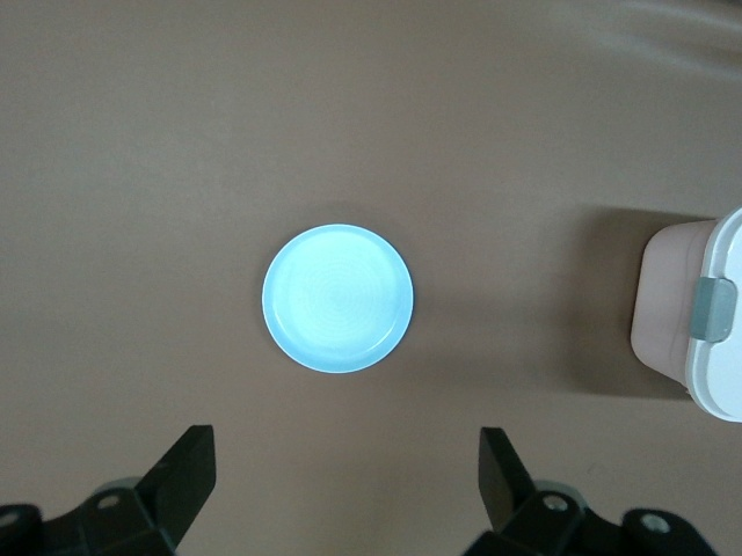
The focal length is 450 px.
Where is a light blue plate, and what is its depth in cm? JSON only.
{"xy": [339, 284], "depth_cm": 56.7}
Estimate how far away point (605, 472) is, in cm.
63.6
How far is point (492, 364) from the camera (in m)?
0.603
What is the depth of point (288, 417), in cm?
58.3
